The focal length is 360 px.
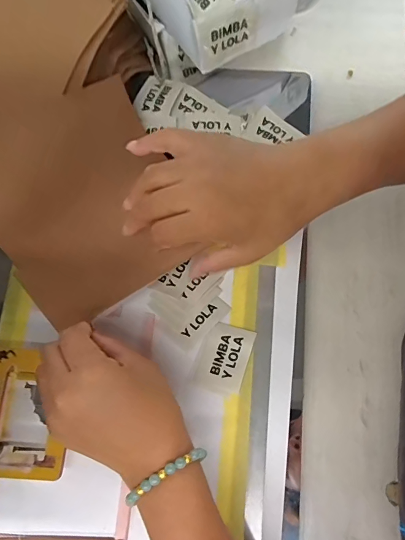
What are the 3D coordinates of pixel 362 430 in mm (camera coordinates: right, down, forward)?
(148, 149, 293)

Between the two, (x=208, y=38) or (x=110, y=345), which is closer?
(x=110, y=345)

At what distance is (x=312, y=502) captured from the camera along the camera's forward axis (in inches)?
10.65

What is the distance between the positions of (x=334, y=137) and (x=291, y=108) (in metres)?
0.247

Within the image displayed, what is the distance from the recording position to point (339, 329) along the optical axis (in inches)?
13.38

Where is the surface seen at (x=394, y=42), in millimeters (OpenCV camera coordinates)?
(228, -247, 476)

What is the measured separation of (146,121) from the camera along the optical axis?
439 mm

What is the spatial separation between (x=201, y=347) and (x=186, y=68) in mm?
325

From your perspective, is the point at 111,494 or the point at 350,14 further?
the point at 350,14

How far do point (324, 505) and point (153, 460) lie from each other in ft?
0.540

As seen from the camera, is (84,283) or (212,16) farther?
(212,16)

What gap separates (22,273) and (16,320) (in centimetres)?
4.5

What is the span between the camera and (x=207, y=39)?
1.333 feet

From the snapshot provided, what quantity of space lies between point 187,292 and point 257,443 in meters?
0.152

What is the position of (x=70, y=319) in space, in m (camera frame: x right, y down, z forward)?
(-0.114, 0.052, 0.341)

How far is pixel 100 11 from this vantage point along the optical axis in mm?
406

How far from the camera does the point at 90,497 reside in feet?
0.951

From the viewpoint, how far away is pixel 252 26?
1.354 ft

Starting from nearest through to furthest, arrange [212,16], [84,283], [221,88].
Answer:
[84,283]
[212,16]
[221,88]

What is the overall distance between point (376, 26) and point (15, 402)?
1.867ft

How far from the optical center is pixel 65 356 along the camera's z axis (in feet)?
0.819

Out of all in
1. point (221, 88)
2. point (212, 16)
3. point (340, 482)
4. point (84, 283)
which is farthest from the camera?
point (221, 88)

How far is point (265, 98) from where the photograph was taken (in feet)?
1.595
